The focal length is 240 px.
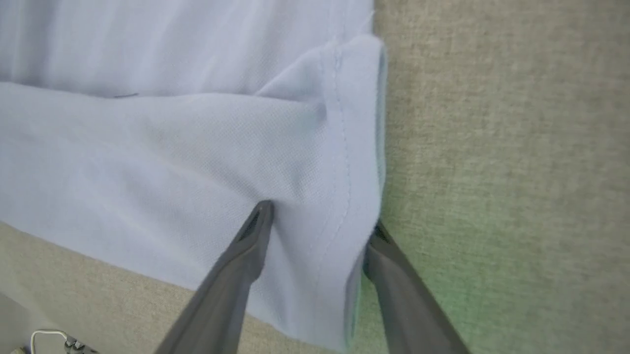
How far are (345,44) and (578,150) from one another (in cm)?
8.3

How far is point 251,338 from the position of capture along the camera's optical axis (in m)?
0.120

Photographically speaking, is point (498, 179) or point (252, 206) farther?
point (252, 206)

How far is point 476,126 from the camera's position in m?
0.081

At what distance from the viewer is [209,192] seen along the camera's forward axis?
0.362ft

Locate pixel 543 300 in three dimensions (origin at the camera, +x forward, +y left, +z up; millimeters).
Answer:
(81, -81, -43)

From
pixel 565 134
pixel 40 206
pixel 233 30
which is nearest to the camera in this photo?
pixel 565 134

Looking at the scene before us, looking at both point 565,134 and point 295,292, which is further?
point 295,292

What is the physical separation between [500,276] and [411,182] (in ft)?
0.149

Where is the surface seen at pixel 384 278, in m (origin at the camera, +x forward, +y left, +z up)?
(0.074, -0.022, -0.031)

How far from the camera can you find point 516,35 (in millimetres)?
78

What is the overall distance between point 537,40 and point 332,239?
96 mm

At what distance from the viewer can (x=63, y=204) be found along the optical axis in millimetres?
142

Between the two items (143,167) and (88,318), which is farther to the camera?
(88,318)

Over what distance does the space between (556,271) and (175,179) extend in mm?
156

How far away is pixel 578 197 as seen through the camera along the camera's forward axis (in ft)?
0.247

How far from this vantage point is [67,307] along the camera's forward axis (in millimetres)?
165

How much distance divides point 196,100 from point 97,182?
8.3 cm

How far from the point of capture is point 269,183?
0.098m

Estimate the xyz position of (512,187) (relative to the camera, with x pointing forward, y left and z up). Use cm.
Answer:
(8.0, -6.7, -0.4)

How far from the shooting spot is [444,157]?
8.4cm

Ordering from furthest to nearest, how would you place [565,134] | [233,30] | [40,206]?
1. [40,206]
2. [233,30]
3. [565,134]
